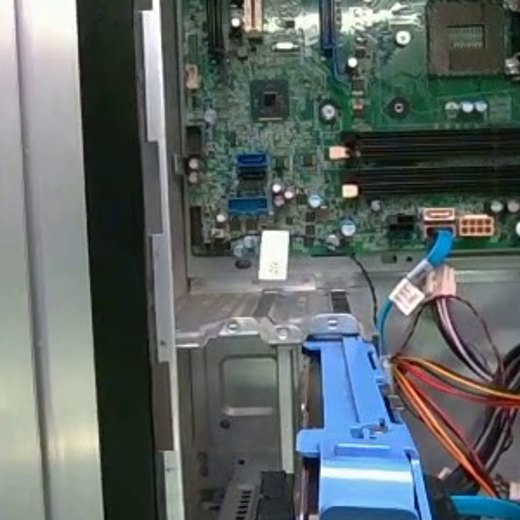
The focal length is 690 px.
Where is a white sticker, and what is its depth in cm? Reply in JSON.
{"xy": [273, 241], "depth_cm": 33.0}
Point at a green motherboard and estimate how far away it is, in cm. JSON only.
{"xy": [361, 120], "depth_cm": 38.1}
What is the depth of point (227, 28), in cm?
37.5
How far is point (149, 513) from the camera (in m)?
0.235
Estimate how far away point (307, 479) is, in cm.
13.5
